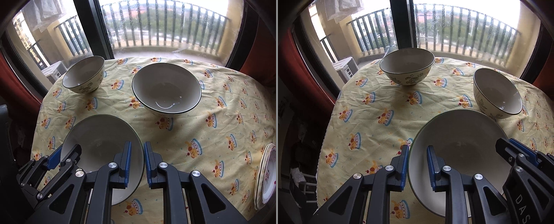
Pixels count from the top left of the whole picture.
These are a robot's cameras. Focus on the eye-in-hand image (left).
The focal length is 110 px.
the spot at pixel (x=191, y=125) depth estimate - 0.208 metres
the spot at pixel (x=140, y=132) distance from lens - 0.212 metres
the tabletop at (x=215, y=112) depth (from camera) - 0.214 metres
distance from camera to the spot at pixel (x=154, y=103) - 0.206 metres
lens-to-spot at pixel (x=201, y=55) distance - 0.439 metres
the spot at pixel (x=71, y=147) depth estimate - 0.139 metres
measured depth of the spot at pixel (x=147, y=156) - 0.093 metres
